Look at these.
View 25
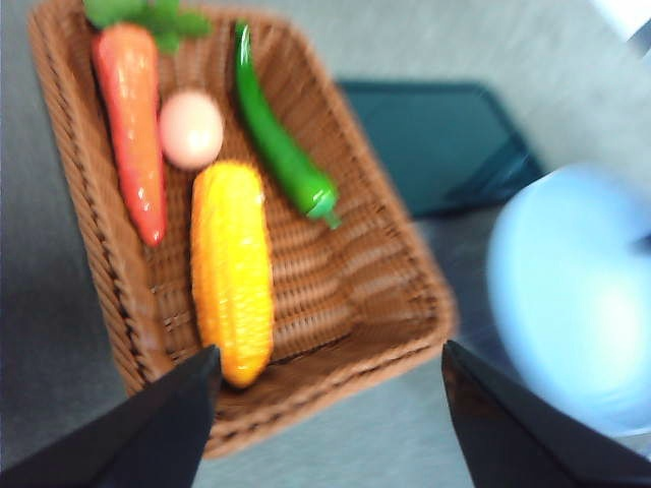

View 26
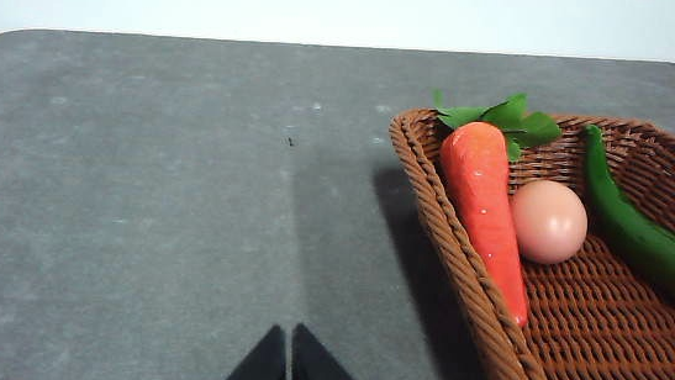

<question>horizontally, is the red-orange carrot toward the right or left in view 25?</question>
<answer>left</answer>
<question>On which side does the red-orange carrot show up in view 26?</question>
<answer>right</answer>
